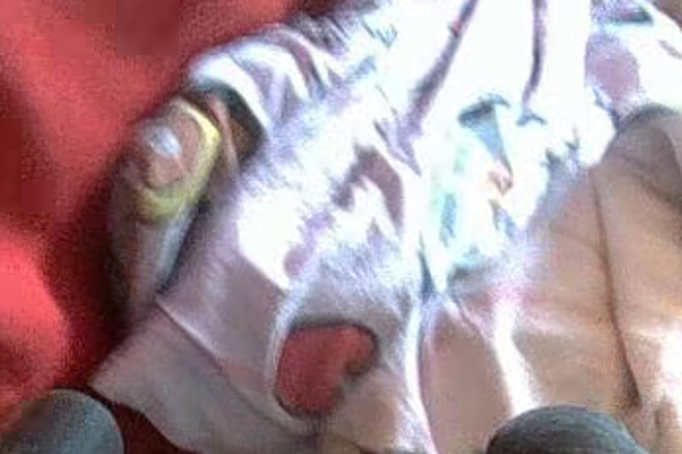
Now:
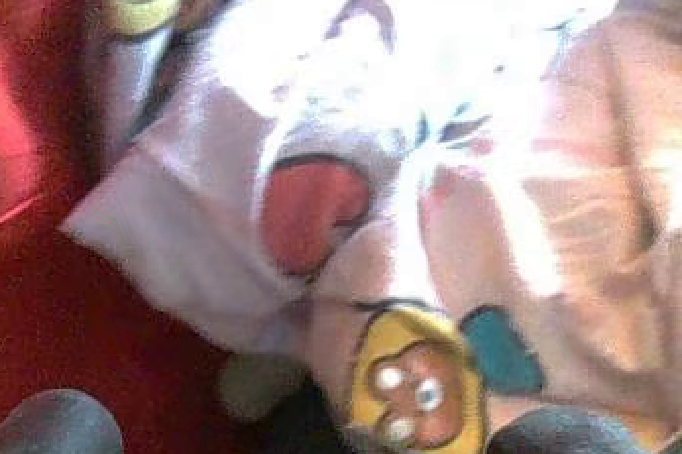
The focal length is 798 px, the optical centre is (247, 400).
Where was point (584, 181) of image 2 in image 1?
[573, 338]
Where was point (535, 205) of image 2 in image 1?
[527, 358]
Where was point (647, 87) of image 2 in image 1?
[634, 248]
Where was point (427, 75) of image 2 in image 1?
[429, 233]
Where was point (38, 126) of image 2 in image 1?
[69, 301]
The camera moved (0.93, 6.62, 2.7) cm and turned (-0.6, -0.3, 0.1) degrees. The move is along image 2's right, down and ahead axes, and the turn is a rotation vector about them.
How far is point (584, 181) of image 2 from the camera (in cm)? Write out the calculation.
Same point in image 1: (573, 338)
Lens distortion: small
With the camera's turn undone = (573, 338) rotated by (0.6, 0.3, -0.1) degrees = (578, 329)
Shift in y = 329 - 181 = 148 px
Pixels from centre = 329 - 400 = -71 px
Depth = (focal length * move down - pixels from centre * move ahead) / shift = (798 * 6.62 - (-71) * 2.7) / 148 = (5282.76 - (-191.7)) / 148 = 5474.46 / 148 = 37.0 cm
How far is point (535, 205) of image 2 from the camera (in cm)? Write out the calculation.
Same point in image 1: (527, 358)
Lens distortion: small
With the camera's turn undone = (527, 358) rotated by (0.6, 0.3, -0.1) degrees = (532, 349)
Shift in y = 349 - 205 = 144 px
Pixels from centre = 349 - 400 = -51 px
Depth = (focal length * move down - pixels from centre * move ahead) / shift = (798 * 6.62 - (-51) * 2.7) / 144 = (5282.76 - (-137.7)) / 144 = 5420.46 / 144 = 37.6 cm
